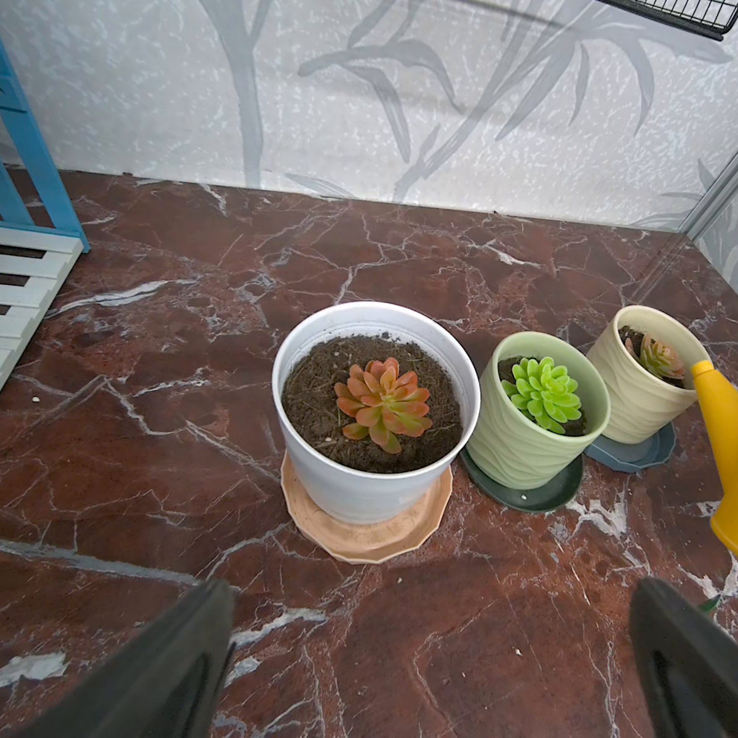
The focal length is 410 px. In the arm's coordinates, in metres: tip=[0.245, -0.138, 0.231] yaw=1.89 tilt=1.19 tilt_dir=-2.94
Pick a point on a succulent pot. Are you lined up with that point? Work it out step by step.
Succulent pot: pixel (518, 452)
Where the gripper would land, going straight down: (333, 690)
Gap right in the picture ≈ 0.119 m
Gap up in the picture ≈ 0.139 m
Picture right, in the arm's axes = (cos(yaw), sin(yaw)) = (cos(1.89), sin(1.89)) = (-0.314, 0.949)
Picture up, in the arm's axes = (-sin(yaw), cos(yaw)) = (-0.949, -0.314)
Move = gap right · picture right + gap up · picture up = 0.119 · (-0.314, 0.949) + 0.139 · (-0.949, -0.314) = (-0.169, 0.069) m
Goal = tip + move = (0.245, -0.138) + (-0.169, 0.069) = (0.076, -0.069) m
Length of the move = √((-0.169)² + 0.069²) = 0.183 m
Lined up (within 0.02 m)? 0.183 ≥ 0.02, so no
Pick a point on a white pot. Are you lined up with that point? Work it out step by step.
White pot: pixel (362, 498)
Where the gripper would land, going straight down: (333, 690)
Gap right in the picture ≈ -0.003 m
Gap up in the picture ≈ 0.077 m
Picture right, in the arm's axes = (cos(yaw), sin(yaw)) = (cos(1.89), sin(1.89)) = (-0.314, 0.949)
Picture up, in the arm's axes = (-sin(yaw), cos(yaw)) = (-0.949, -0.314)
Move = gap right · picture right + gap up · picture up = -0.003 · (-0.314, 0.949) + 0.077 · (-0.949, -0.314) = (-0.072, -0.027) m
Goal = tip + move = (0.245, -0.138) + (-0.072, -0.027) = (0.173, -0.165) m
Length of the move = √((-0.072)² + (-0.027)²) = 0.077 m
Lined up (within 0.02 m)? 0.077 ≥ 0.02, so no
